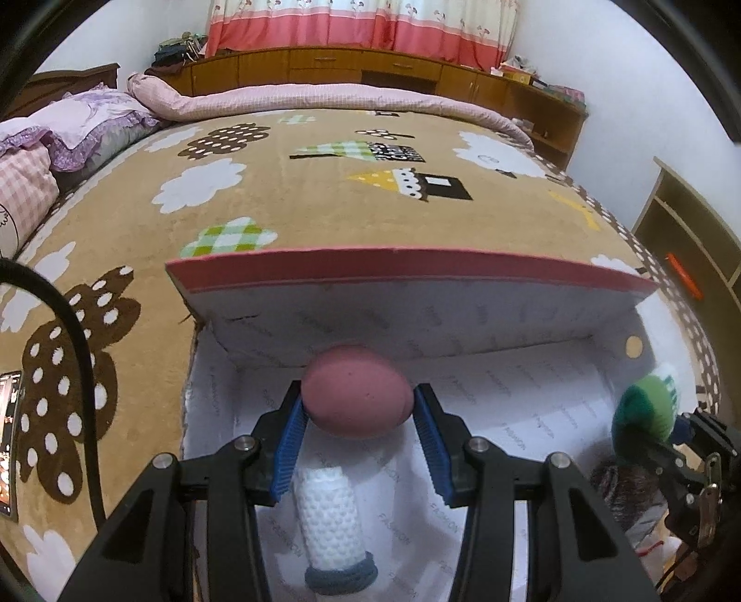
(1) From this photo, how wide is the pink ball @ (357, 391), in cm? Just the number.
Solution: 4.4
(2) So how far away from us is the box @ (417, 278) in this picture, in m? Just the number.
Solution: 0.096
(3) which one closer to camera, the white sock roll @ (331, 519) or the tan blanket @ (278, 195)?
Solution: white sock roll
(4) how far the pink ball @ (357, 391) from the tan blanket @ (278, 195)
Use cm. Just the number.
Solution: 30.6
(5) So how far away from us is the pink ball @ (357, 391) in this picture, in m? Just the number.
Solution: 0.098
